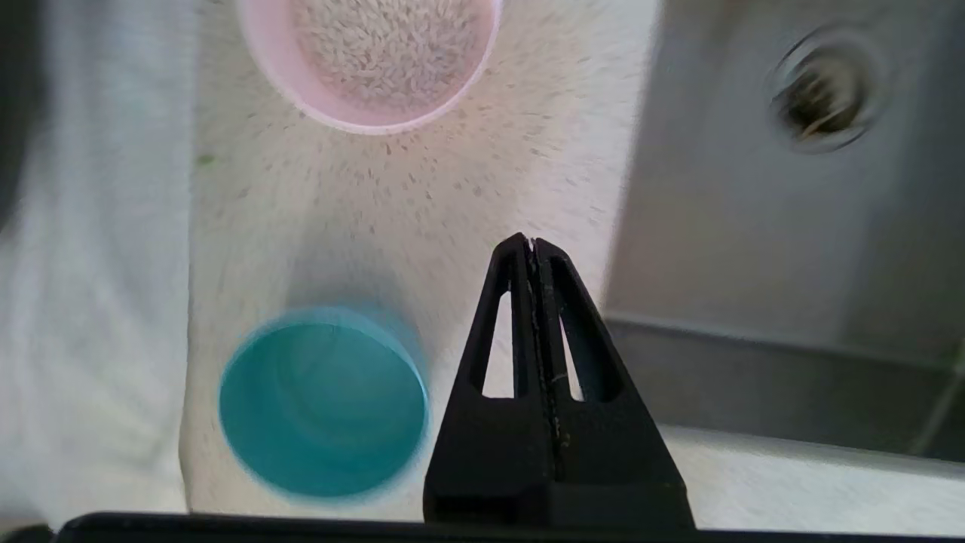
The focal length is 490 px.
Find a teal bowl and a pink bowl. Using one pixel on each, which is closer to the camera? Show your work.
Teal bowl: at (323, 403), depth ≈ 31.6 cm
Pink bowl: at (369, 61), depth ≈ 27.8 cm
Comparison: 27.8 < 31.6
Closer to the camera: pink bowl
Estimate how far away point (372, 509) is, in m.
0.330
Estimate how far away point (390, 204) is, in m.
0.299
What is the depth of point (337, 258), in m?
0.304
